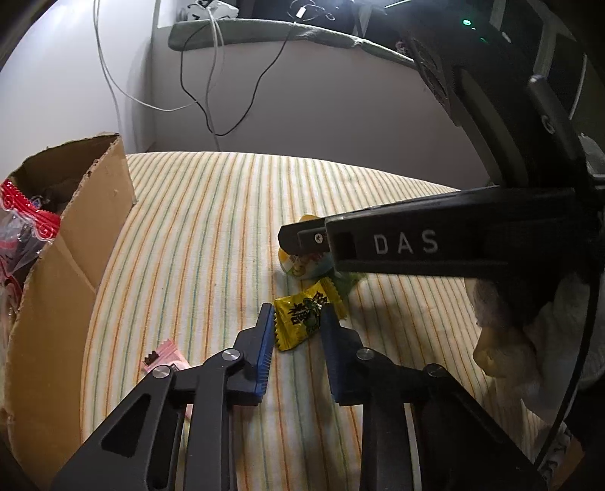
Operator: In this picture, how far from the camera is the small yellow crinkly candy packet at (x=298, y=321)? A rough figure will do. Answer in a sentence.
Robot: From the lens, the small yellow crinkly candy packet at (x=298, y=321) is about 5 inches away.
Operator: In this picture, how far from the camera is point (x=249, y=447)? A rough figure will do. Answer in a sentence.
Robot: From the lens, point (x=249, y=447) is about 3 inches away.
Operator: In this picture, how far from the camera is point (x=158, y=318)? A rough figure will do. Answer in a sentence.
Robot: From the lens, point (x=158, y=318) is about 4 inches away.
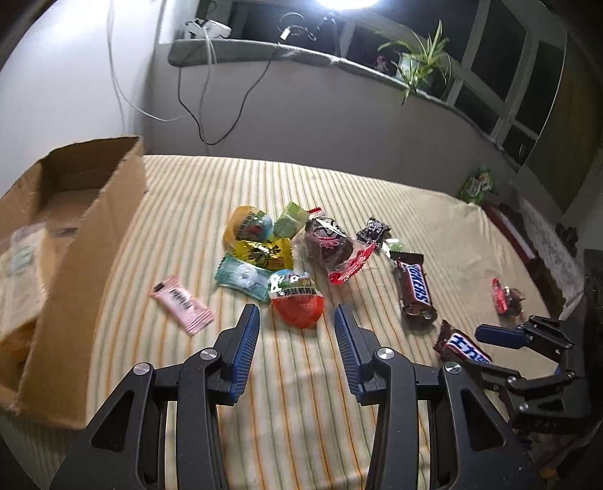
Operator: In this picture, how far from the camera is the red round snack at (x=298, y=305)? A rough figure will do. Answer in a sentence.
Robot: From the lens, the red round snack at (x=298, y=305) is about 6 inches away.
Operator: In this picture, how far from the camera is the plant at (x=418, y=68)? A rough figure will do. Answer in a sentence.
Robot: From the lens, the plant at (x=418, y=68) is about 17 inches away.
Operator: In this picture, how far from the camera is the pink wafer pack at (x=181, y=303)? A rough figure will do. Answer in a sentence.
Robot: From the lens, the pink wafer pack at (x=181, y=303) is about 6 inches away.
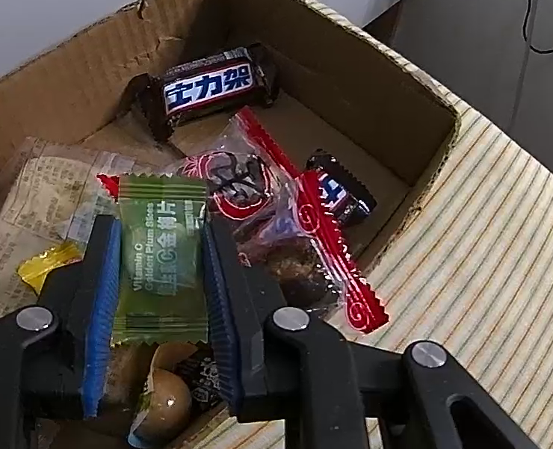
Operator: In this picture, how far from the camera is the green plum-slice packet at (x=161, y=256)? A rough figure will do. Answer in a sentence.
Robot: From the lens, the green plum-slice packet at (x=161, y=256) is about 5 inches away.
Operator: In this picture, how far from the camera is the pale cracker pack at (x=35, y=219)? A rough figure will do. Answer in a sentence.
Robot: From the lens, the pale cracker pack at (x=35, y=219) is about 7 inches away.
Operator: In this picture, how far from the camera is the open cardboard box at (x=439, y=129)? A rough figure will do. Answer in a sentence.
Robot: From the lens, the open cardboard box at (x=439, y=129) is about 8 inches away.
